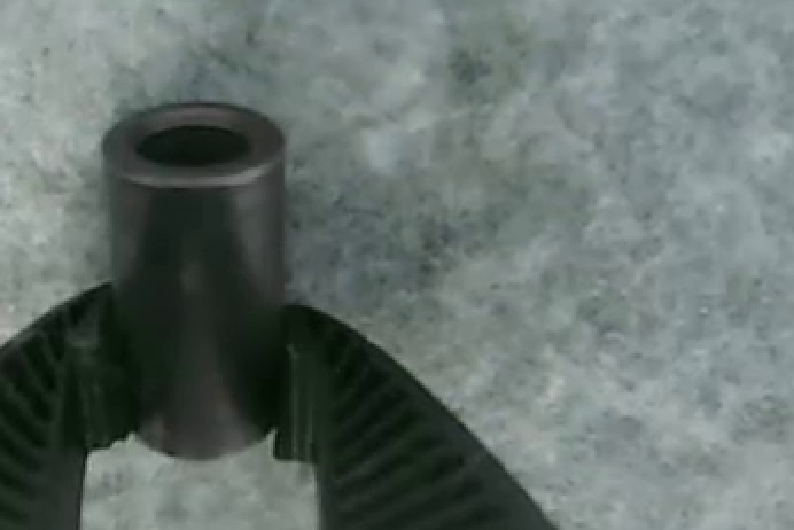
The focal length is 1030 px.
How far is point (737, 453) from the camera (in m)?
0.13
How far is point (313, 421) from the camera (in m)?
0.11
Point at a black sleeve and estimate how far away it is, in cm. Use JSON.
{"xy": [193, 216], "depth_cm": 10.2}
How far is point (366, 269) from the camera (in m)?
0.12
